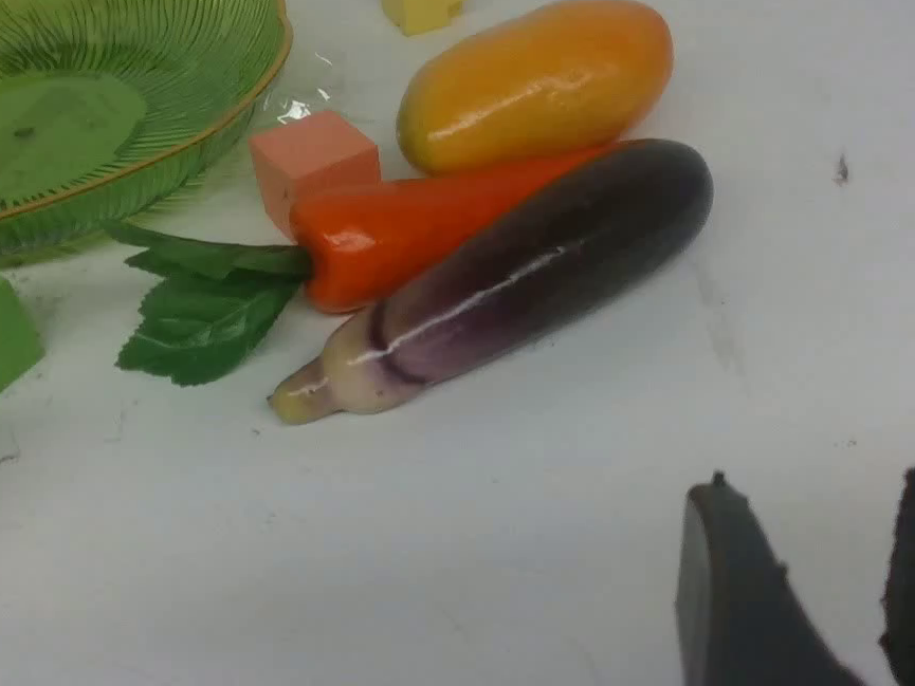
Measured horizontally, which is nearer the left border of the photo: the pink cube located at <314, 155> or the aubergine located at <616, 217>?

the pink cube

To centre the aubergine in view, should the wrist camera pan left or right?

right

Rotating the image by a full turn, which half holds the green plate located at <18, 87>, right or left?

left

